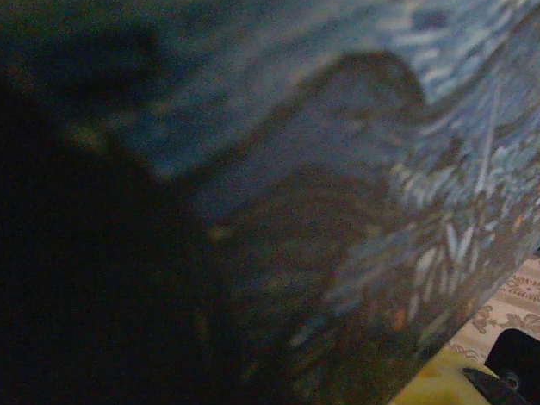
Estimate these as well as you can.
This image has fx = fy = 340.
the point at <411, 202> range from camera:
5.5 cm
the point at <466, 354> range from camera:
53.6 cm
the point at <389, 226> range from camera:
5.4 cm
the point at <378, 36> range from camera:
4.3 cm
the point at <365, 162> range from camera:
4.8 cm
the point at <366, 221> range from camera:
5.1 cm
